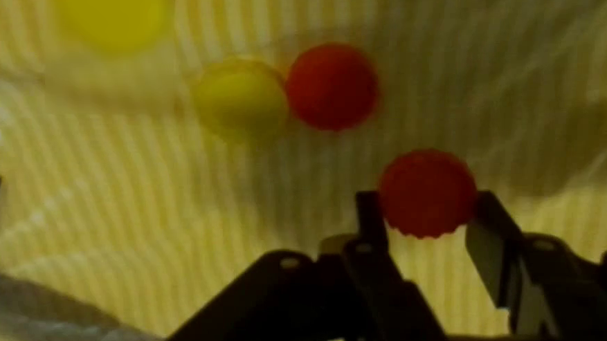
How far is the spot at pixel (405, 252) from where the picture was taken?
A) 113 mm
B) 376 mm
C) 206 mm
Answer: C
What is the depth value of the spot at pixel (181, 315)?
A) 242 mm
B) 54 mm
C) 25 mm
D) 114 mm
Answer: A
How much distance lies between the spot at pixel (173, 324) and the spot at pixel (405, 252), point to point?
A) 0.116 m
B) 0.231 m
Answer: A
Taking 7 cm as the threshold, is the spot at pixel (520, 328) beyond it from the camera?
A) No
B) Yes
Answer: B
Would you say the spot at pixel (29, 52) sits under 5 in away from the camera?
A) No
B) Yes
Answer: A
